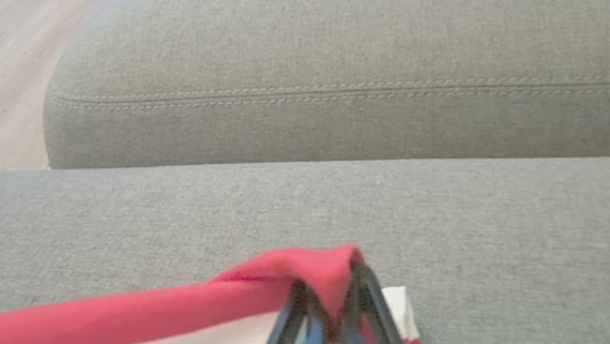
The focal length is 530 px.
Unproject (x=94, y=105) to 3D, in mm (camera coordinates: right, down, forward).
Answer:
(-164, -51, 428)

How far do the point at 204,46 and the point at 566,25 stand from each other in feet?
0.845

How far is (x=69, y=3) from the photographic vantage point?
1.485 m

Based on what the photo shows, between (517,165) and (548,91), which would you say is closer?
(517,165)

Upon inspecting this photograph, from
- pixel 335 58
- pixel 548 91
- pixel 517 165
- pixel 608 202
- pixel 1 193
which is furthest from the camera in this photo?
pixel 335 58

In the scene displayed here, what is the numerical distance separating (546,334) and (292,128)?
25.0 centimetres

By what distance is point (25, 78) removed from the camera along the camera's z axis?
121.9cm

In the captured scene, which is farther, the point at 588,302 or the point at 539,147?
the point at 539,147

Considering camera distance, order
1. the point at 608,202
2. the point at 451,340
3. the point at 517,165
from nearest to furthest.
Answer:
the point at 451,340
the point at 608,202
the point at 517,165

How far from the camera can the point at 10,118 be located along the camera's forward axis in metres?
1.110

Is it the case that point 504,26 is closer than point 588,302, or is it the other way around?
point 588,302

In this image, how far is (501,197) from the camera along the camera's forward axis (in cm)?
23.5

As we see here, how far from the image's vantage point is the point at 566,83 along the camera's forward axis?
1.120ft

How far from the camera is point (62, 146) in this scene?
1.460ft

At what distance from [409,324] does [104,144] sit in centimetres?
32.7

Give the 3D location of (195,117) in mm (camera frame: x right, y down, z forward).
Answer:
(-81, -40, 404)

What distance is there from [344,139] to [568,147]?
0.494ft

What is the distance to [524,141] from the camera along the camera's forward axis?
350 mm

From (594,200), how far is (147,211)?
207 millimetres

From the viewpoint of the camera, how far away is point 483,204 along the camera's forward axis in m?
0.232

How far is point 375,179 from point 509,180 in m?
0.064

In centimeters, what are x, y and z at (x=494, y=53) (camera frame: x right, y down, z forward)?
(12.6, -7.8, 35.7)

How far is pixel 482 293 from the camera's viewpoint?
0.612 feet
